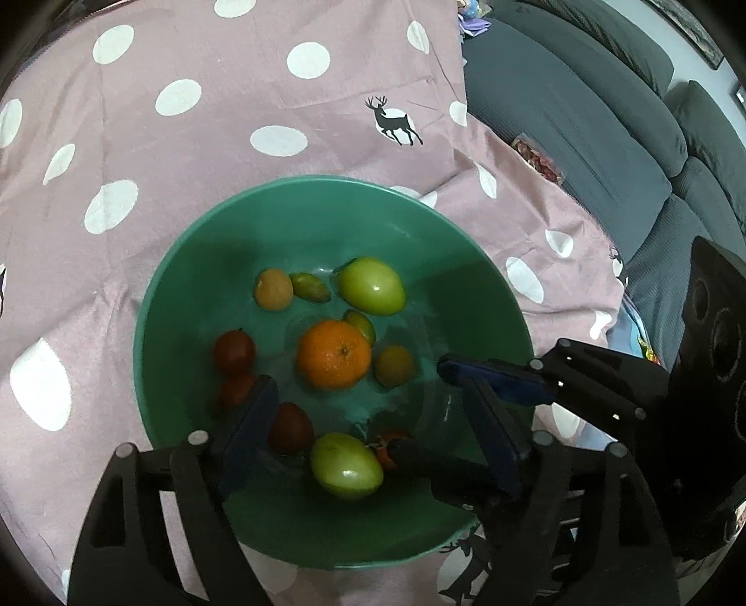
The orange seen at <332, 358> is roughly 4.2 cm across.
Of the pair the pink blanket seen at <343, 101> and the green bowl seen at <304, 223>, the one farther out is the pink blanket.
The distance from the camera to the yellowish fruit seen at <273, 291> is 18.2 cm.
